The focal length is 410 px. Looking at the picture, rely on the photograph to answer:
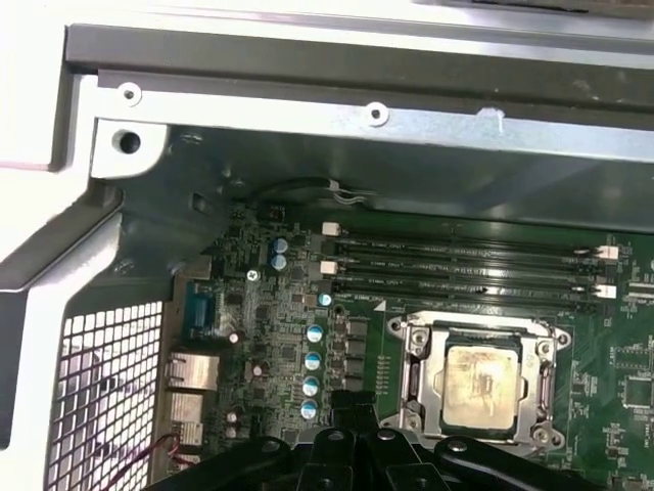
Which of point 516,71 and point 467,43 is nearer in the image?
point 516,71

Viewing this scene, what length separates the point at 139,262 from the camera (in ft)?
0.422

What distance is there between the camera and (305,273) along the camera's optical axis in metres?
0.228

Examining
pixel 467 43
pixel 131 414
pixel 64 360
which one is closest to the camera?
pixel 64 360

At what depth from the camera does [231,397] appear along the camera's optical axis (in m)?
0.224

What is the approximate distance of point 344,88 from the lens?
81 millimetres

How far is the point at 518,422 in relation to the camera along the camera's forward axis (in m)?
0.216

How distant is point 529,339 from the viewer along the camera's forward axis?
219 mm

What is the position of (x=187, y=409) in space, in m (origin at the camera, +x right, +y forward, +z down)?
(-0.067, 0.197, 0.078)

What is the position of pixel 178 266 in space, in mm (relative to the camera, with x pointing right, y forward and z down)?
(-57, 159, 6)

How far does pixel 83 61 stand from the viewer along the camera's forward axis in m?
0.081

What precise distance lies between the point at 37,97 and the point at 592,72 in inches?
4.37

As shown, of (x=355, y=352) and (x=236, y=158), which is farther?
(x=355, y=352)

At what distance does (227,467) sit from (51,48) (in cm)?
9.9

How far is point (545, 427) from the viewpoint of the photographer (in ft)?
0.714

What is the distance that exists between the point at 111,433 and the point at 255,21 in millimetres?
247

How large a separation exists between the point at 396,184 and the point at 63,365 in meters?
0.137
